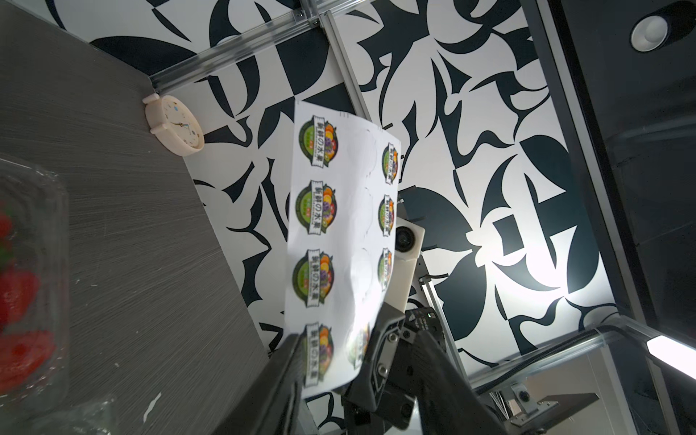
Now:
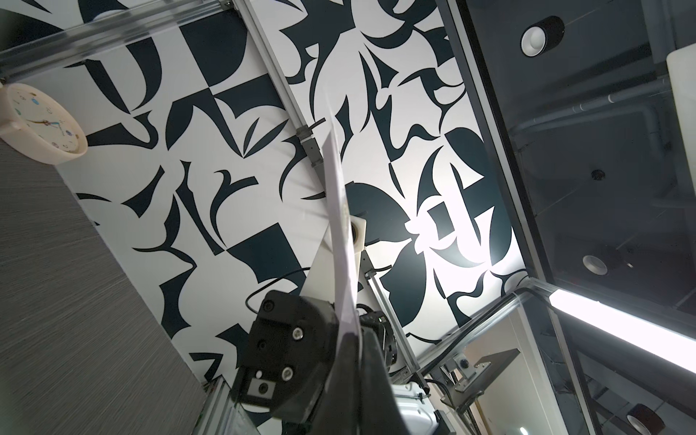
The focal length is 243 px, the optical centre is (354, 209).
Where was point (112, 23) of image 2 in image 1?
[229, 46]
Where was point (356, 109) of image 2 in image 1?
[423, 115]
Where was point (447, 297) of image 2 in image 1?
[509, 319]
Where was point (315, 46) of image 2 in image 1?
[389, 55]
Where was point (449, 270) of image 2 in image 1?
[513, 289]
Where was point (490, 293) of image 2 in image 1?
[564, 324]
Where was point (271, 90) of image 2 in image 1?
[345, 97]
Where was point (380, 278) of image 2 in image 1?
[434, 286]
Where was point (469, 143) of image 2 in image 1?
[550, 153]
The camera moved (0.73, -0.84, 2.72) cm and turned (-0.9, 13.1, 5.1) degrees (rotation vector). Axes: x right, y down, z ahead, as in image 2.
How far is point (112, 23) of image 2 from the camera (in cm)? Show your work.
Match in image 1: (229, 46)
Lens distortion: small, but non-square pixels can throw off triangulation
Depth by eye ~ 48.7 cm
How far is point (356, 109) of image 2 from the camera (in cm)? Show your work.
Match in image 1: (423, 115)
Lens distortion: small
Corrected for the turn = (423, 115) rotated by (0.9, -13.1, -5.1) degrees = (358, 111)
Disparity in x = 358 - 356 = 2 px, too small to triangulate
Depth by eye ~ 63.0 cm
